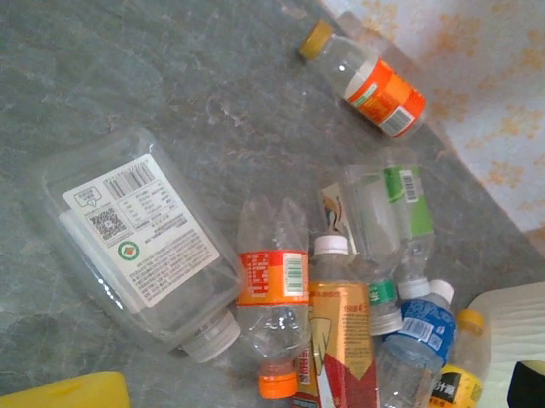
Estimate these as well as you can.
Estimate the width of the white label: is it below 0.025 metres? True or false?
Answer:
false
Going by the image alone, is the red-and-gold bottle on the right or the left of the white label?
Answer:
right
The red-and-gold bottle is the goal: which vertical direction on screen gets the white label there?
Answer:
down
